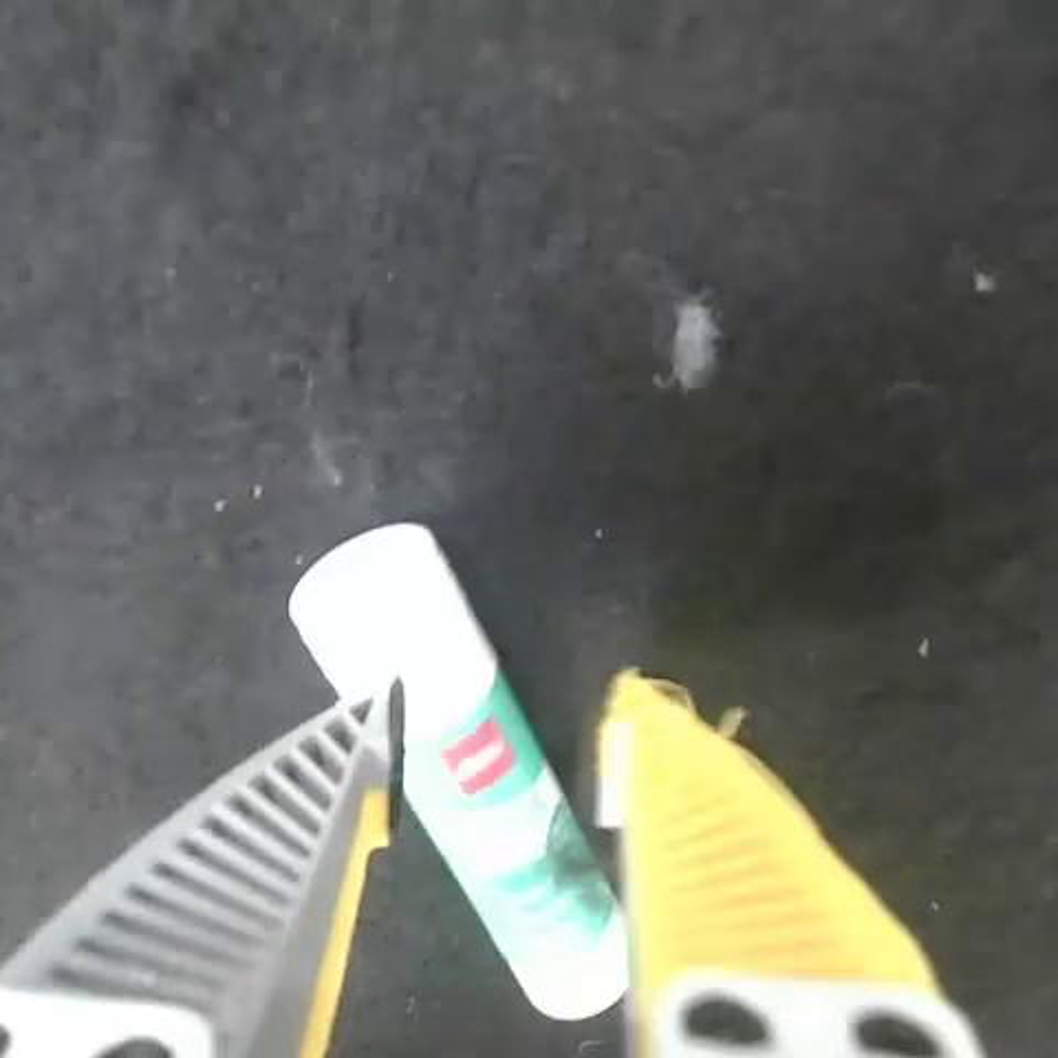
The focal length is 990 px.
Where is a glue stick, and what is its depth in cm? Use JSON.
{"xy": [380, 611], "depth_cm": 14.4}
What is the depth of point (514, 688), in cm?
16.1
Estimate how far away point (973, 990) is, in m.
0.19
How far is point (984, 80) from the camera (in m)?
0.12
